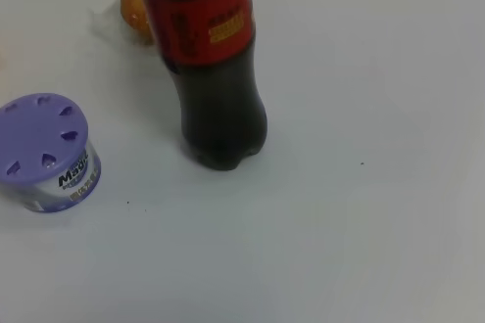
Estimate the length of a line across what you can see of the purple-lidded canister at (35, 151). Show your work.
Actual size ≈ 8.7 cm
Opposite edges: (18, 99), (55, 212)
Size in pixels = √((55 - 18)² + (212 - 99)²) = 119 px
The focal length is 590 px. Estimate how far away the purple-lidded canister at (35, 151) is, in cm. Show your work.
Distance from the camera = focal length · actual size / size in pixels = 590 · 8.7 / 119 = 43.1 cm
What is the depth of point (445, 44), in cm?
50.7
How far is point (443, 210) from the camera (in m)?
0.413
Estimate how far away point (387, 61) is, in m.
0.503
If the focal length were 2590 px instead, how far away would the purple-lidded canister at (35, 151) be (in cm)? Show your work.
Distance from the camera = focal length · actual size / size in pixels = 2590 · 8.7 / 119 = 189.4 cm
